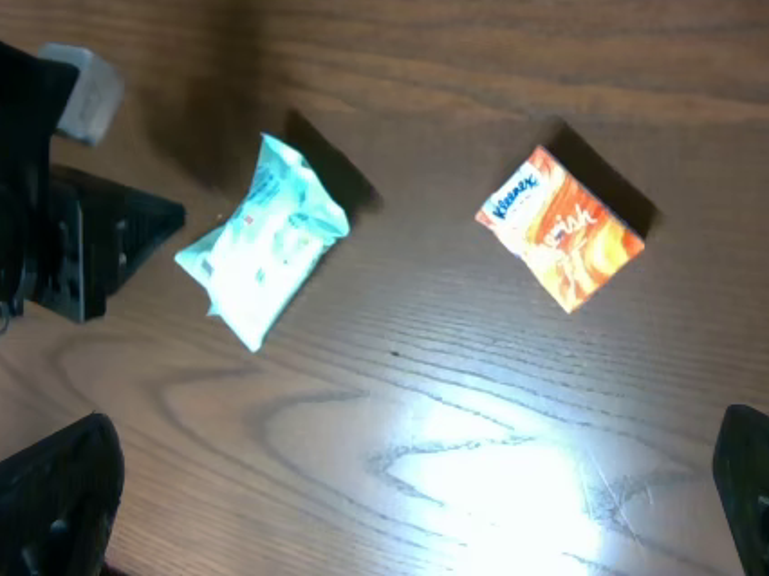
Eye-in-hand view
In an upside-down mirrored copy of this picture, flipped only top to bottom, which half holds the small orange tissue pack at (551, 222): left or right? right
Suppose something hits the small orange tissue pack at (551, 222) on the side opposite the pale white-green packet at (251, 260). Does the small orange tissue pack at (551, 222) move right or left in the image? left
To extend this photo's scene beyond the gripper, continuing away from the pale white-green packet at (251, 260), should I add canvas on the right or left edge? right
